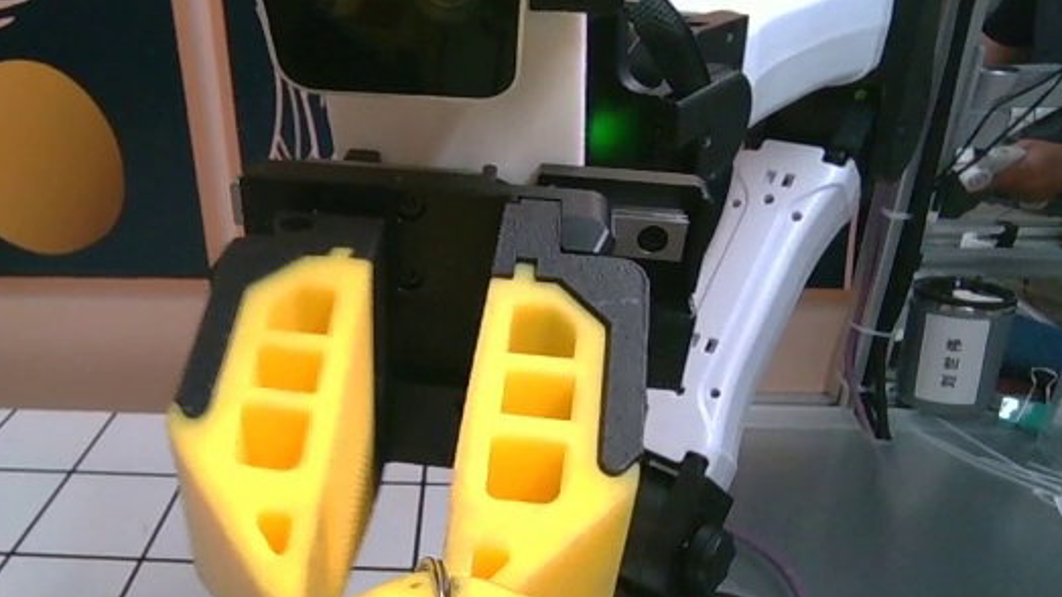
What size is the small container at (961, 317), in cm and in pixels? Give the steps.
True size ≈ 12.2 cm
Opposite edges: (941, 412), (968, 279)
Size in pixels = √((968 − 941)² + (412 − 279)²) = 136 px
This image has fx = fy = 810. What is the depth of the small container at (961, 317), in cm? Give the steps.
Distance from the camera = focal length × true size / size in pixels = 810 × 12.2 / 136 = 72.7 cm
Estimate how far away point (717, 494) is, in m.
0.426
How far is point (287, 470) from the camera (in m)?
0.124
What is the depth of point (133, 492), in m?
0.653
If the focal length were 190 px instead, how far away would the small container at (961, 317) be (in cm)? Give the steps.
Distance from the camera = focal length × true size / size in pixels = 190 × 12.2 / 136 = 17.0 cm
